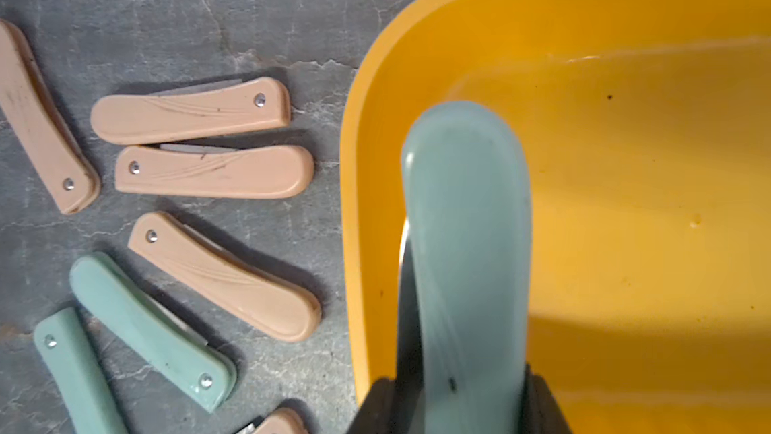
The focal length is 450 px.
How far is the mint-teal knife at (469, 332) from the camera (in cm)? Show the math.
Actual size ≈ 2.0 cm
Endpoints: (419, 332), (526, 333)
Size in the image = √((526 - 419)² + (333 - 332)²) = 107 px
Distance = focal length × actual size / size in the image = 450 × 2.0 / 107 = 8.4 cm
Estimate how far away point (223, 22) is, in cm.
21.1
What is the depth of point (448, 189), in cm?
8.1
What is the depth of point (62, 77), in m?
0.226
